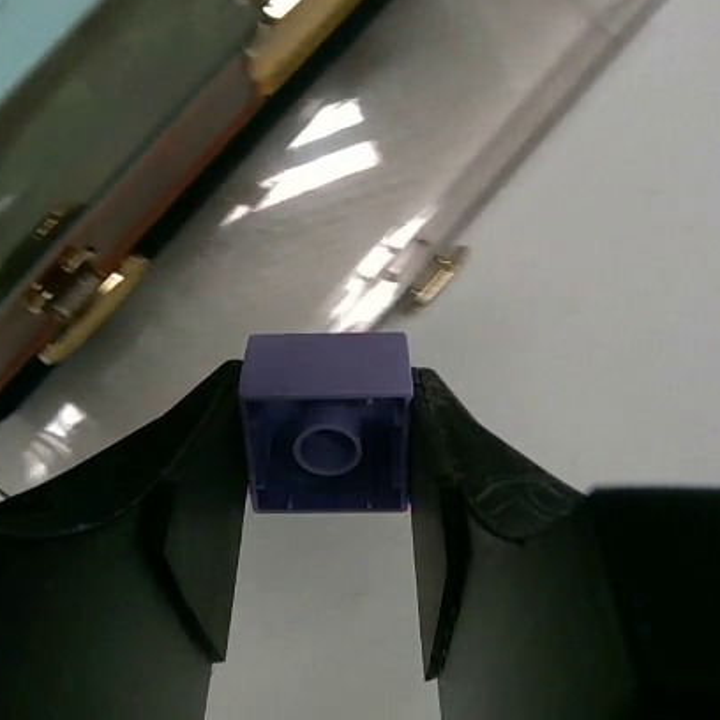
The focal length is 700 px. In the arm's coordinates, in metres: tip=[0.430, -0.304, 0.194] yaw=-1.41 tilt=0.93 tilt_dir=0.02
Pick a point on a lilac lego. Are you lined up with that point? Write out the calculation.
Lilac lego: at (323, 397)
Where the gripper would land if lowered vertically: (330, 381)
Error right in the image ≈ -0.004 m
Error up in the image ≈ -0.001 m
Image right, in the arm's axes = (cos(yaw), sin(yaw)) = (cos(-1.41), sin(-1.41)) = (0.160, -0.987)
Image up, in the arm's axes = (-sin(yaw), cos(yaw)) = (0.987, 0.160)
Move = error right · image right + error up · image up = -0.004 · (0.160, -0.987) + (-0.001) · (0.987, 0.160) = (-0.002, 0.004) m
Goal = tip + move = (0.430, -0.304) + (-0.002, 0.004) = (0.428, -0.300) m
Distance to move = √((-0.002)² + 0.004²) = 0.004 m
Lined up (within 0.02 m)? 0.004 < 0.02, so yes
